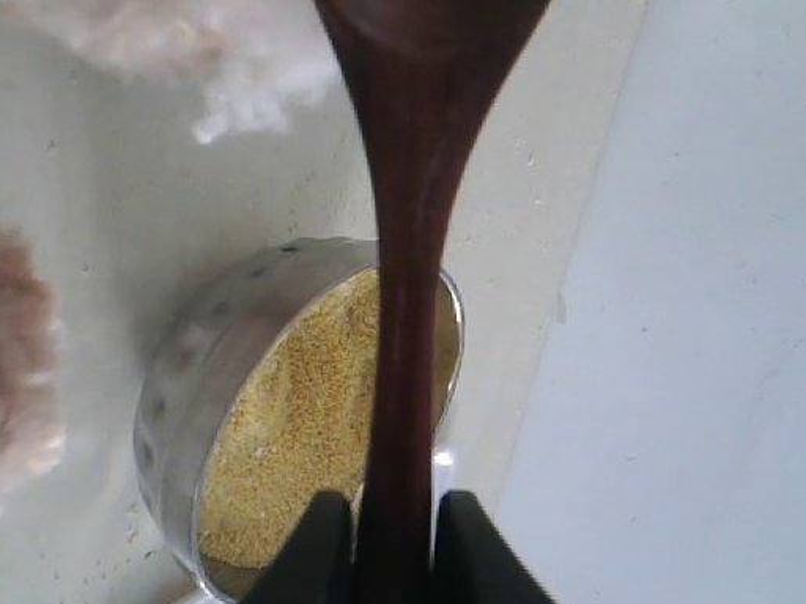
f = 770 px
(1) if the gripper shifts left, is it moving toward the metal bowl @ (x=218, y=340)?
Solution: yep
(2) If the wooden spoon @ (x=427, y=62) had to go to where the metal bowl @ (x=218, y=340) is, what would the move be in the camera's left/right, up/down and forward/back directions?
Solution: 5.7 cm left, 3.9 cm down, 12.0 cm forward
